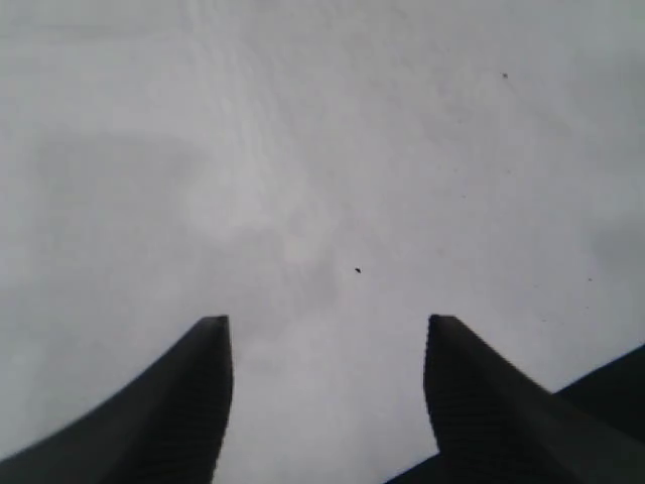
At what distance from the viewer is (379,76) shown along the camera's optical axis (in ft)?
1.279

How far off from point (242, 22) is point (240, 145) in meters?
0.101

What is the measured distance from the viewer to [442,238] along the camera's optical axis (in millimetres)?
358

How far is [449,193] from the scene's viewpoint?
37.3cm

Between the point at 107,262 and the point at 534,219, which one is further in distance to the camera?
the point at 534,219

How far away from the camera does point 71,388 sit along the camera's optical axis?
0.838 feet

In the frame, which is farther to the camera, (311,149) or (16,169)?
(311,149)

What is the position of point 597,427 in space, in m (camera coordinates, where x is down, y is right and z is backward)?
(0.030, 0.040, -0.073)

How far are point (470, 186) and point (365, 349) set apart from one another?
0.504 feet

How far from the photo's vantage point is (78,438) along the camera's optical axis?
0.069 meters

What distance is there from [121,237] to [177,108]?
0.094 m

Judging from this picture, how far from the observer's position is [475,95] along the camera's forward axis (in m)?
0.414

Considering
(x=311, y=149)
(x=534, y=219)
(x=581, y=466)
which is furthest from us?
(x=534, y=219)

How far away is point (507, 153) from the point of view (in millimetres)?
404

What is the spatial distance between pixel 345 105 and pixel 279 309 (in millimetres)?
161

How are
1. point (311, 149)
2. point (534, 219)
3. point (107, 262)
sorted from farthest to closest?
point (534, 219), point (311, 149), point (107, 262)

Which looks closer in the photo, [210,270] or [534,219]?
[210,270]

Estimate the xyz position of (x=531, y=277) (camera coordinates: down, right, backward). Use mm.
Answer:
(43, 155, -372)

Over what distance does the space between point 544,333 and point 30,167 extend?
0.351 m

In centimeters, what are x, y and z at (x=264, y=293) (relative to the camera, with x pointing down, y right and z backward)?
(4.5, -3.6, -30.4)

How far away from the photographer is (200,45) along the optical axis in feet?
1.141

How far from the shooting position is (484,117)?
0.409 meters

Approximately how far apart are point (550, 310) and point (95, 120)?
0.337 meters
